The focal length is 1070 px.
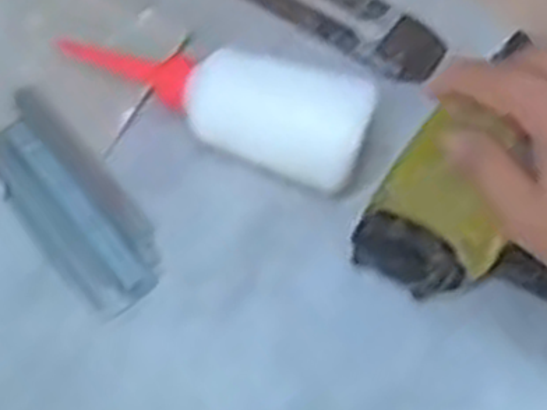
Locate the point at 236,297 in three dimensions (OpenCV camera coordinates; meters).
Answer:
(-0.020, 0.050, 0.572)

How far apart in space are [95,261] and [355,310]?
14.2 cm

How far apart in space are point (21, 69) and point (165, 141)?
0.09 metres

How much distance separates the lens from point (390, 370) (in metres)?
0.57

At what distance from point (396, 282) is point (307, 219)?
61mm

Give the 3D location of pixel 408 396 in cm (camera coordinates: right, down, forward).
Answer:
(7.1, 10.2, 57.2)

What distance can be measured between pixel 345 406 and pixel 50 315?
0.536ft

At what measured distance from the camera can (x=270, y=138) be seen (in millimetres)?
584

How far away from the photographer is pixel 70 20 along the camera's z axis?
2.063ft

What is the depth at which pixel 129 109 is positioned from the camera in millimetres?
612

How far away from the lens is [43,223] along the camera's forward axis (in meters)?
0.57

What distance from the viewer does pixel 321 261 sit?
58.9 centimetres

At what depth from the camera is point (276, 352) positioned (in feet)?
1.85

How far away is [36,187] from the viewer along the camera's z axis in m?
0.58

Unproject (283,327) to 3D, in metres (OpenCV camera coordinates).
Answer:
(0.006, 0.065, 0.569)

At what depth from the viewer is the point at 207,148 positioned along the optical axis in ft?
2.02

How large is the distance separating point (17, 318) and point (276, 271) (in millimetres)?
142
